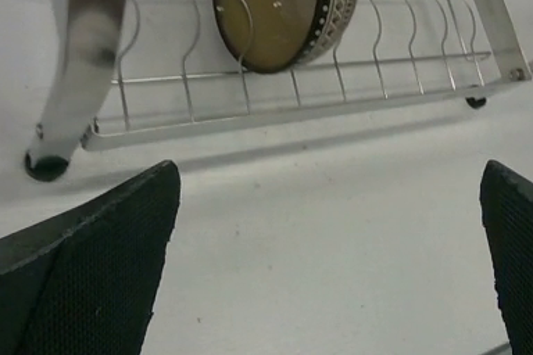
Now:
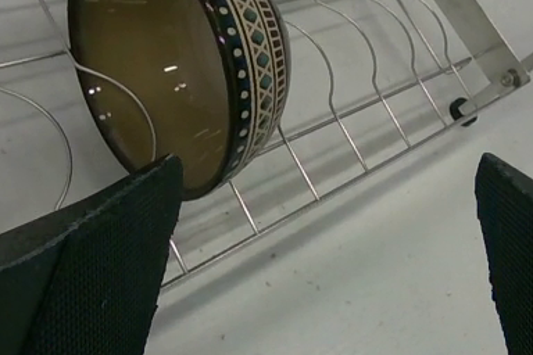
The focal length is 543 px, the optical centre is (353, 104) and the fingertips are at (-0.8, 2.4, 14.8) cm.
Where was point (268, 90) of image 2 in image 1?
[335, 24]
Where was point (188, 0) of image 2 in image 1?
out of view
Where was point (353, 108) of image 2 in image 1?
[389, 60]
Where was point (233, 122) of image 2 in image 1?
[309, 35]
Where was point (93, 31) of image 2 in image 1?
out of view
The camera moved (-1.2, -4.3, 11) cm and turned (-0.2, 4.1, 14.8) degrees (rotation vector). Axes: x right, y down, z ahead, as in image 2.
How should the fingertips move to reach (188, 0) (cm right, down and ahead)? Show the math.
Same point in image 1: out of view, so can't triangulate
Estimated depth ≈ 22.0 cm
Right of the camera = (x − centre x) × depth / focal length = (188 − 353) × 22.0 / 543 = -6.7 cm
Down from the camera = (y − centre y) × depth / focal length = (0 − 104) × 22.0 / 543 = -4.2 cm
From the fingertips = (right, down, depth) − fingertips = (-6.7, -4.2, 22.0) − (-0.8, 2.4, 14.8) = (-5.9, -6.6, 7.2) cm
Between the fingers? no
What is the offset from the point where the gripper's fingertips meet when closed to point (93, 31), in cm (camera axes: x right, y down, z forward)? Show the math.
Same point in image 1: out of view, so can't triangulate
Estimated depth ≈ 24.5 cm
Right of the camera = (x − centre x) × depth / focal length = (93 − 353) × 24.5 / 543 = -11.7 cm
Down from the camera = (y − centre y) × depth / focal length = (31 − 104) × 24.5 / 543 = -3.3 cm
From the fingertips = (right, down, depth) − fingertips = (-11.7, -3.3, 24.5) − (-0.8, 2.4, 14.8) = (-10.9, -5.7, 9.7) cm
Between the fingers? no
